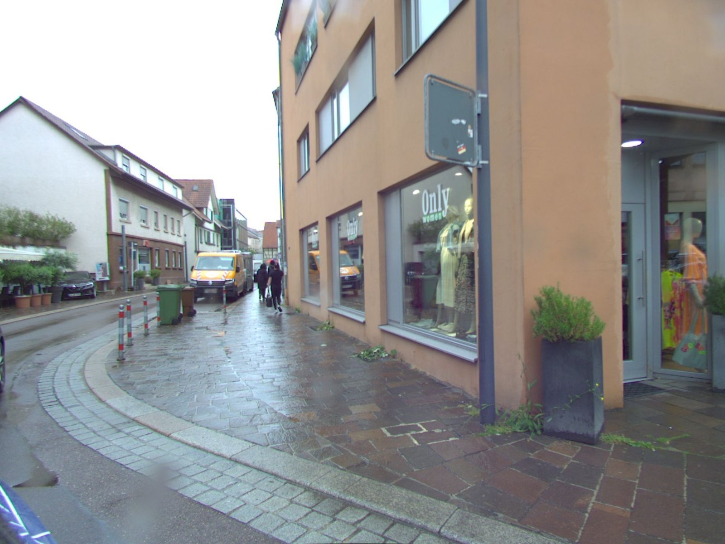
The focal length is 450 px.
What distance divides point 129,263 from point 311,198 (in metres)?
21.5

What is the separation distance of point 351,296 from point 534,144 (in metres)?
7.32

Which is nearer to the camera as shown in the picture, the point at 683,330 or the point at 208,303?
the point at 683,330

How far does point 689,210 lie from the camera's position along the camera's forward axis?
5145mm

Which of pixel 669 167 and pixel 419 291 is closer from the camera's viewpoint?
pixel 669 167

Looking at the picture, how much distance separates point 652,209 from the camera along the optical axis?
5.34 m

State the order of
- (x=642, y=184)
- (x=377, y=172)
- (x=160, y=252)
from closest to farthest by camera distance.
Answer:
(x=642, y=184), (x=377, y=172), (x=160, y=252)

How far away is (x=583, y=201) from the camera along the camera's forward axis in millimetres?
4170

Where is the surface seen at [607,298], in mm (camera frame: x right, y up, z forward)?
(2248, -235, 4152)

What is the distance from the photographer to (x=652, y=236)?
17.5 ft

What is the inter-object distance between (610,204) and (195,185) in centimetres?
5327

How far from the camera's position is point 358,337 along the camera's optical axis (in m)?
8.88

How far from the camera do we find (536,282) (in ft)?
13.2

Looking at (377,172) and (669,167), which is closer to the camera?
(669,167)

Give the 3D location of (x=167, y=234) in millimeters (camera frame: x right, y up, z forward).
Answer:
(-16184, 3053, 37483)

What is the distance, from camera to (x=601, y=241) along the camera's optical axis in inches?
167

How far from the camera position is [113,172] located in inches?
1056

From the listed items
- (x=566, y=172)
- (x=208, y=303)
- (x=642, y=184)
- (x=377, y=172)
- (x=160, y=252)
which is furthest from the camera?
(x=160, y=252)

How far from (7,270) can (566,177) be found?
842 inches

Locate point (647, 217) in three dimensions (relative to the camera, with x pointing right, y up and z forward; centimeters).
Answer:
(335, 62, 530)

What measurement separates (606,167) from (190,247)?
46626 millimetres

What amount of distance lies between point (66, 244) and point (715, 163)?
30233 millimetres

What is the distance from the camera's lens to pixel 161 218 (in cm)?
3598
